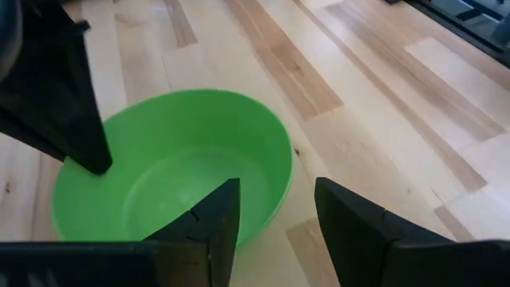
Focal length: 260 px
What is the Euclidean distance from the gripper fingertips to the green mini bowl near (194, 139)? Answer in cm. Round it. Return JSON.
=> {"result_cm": 10}
